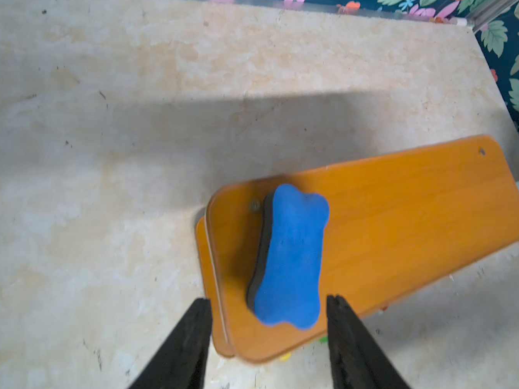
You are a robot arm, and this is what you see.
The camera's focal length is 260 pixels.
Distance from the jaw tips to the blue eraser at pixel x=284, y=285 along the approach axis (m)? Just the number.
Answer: 0.035
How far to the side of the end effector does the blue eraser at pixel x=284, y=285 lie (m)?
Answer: right by 0.006
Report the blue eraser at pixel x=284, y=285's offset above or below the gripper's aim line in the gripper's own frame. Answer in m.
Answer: down by 0.031
